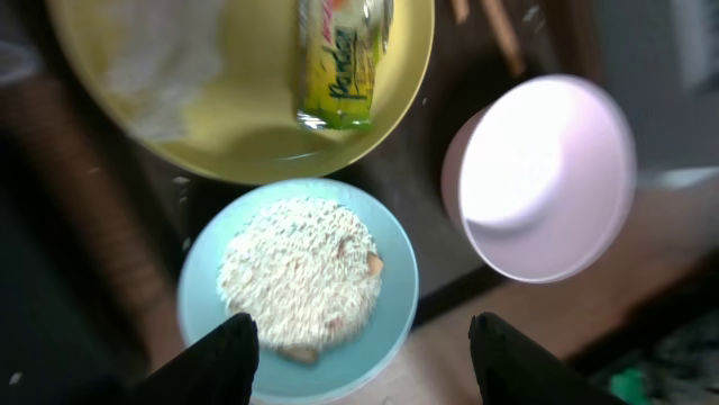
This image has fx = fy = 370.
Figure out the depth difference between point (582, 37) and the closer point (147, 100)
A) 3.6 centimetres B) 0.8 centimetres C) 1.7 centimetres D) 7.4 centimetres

D

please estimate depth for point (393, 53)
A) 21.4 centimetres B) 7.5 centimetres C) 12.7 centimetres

A

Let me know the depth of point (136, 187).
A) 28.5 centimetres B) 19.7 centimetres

B

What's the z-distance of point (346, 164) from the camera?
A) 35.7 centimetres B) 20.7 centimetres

B

